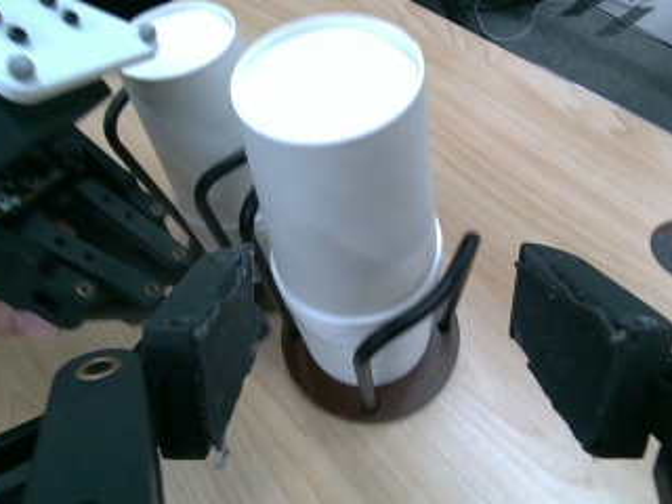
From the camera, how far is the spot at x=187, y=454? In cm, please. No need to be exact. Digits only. 7
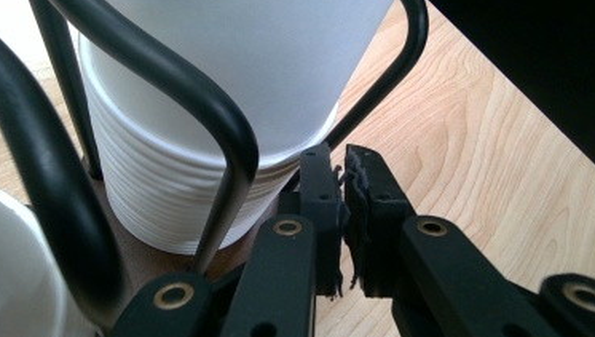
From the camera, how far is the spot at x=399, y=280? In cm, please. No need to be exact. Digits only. 8
